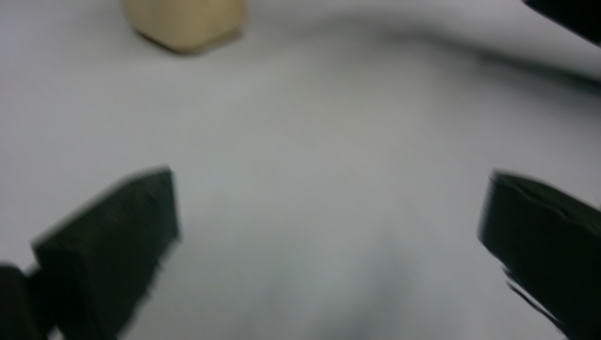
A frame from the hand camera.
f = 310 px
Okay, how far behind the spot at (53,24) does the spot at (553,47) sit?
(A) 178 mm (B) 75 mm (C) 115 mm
(B)
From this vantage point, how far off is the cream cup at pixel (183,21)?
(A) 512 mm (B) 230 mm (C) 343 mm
(B)
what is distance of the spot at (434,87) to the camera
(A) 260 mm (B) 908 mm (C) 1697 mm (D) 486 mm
(A)
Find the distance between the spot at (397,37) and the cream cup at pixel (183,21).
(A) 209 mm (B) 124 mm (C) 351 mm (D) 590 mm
(A)
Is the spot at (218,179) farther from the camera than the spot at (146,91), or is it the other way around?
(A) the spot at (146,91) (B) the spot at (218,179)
(A)
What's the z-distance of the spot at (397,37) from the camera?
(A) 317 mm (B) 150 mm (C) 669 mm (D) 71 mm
(A)
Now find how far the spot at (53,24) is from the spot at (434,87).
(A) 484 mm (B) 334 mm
(B)
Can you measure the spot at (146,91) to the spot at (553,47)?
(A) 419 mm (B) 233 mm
(A)
